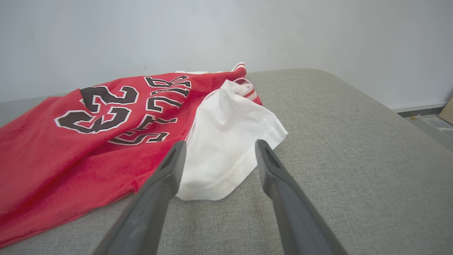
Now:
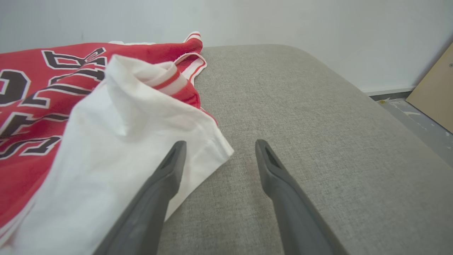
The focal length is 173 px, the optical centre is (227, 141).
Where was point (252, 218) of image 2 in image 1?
[301, 182]
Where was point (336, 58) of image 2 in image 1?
[360, 77]
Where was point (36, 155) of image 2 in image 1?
[156, 142]
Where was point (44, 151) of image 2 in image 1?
[160, 140]
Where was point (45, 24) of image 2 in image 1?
[120, 58]
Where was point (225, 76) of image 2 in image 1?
[267, 94]
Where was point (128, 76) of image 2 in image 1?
[231, 90]
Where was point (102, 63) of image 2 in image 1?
[188, 85]
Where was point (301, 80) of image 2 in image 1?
[329, 96]
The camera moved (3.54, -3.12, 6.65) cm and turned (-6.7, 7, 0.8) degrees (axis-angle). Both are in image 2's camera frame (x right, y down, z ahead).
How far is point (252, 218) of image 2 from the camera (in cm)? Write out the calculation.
In image 1: (301, 182)
Lens distortion: small
Without the rotation = (301, 182) rotated by (6.7, -7, -0.8) degrees = (276, 159)
Shift in y = 159 - 218 = -59 px
Pixels from centre = 159 - 141 = 18 px
Depth = (focal length * move down - pixels from centre * move ahead) / shift = (173 * (-3.12) - 18 * 6.65) / (-59) = (-539.76 - 119.7) / (-59) = -659.46 / (-59) = 11.2 cm
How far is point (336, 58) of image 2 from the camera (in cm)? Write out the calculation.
In image 1: (360, 77)
Lens distortion: small
Without the rotation = (360, 77) rotated by (6.7, -7, -0.8) degrees = (334, 58)
Shift in x = 334 - 336 = -2 px, too small to triangulate
Depth by eye: about 61.3 cm
